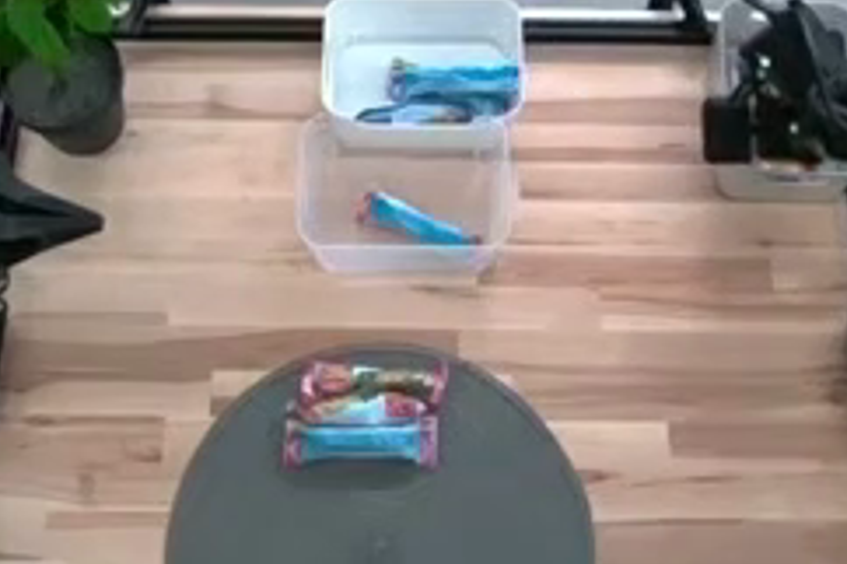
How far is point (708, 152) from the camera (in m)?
1.012
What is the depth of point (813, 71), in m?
0.887
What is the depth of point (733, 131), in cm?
100.5
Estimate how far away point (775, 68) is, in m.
0.900
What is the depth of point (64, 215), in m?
0.721
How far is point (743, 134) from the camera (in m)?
1.004
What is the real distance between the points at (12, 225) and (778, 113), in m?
0.670
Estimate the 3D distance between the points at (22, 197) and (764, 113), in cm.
65.0
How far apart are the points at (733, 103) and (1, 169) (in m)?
0.630
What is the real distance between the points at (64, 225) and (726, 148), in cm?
58.8
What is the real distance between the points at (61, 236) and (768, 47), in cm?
56.2
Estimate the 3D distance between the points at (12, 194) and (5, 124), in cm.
8.4
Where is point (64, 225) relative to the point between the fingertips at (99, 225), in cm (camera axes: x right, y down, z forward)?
-1.9, 0.0, -1.2
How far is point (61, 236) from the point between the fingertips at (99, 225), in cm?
2.6
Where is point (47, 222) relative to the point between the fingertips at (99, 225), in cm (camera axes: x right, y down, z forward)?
-3.0, -0.2, -1.5
